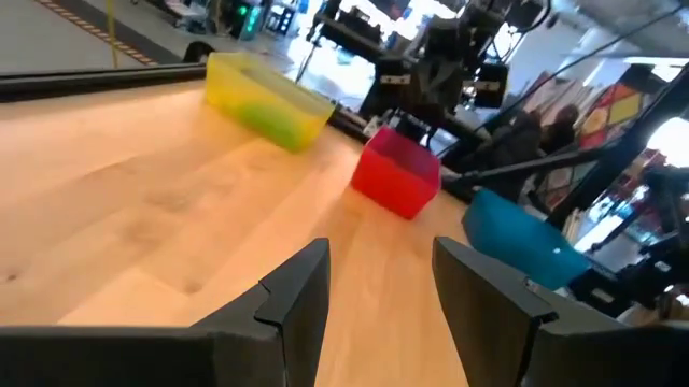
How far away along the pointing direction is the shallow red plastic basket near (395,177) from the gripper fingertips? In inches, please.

15.3 in

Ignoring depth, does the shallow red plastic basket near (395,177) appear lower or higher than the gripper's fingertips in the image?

higher

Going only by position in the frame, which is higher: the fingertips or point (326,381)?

the fingertips

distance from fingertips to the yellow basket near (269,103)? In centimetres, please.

44.5 cm

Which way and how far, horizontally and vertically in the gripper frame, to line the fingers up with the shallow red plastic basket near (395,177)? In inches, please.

right 2.3 in, then down 3.6 in

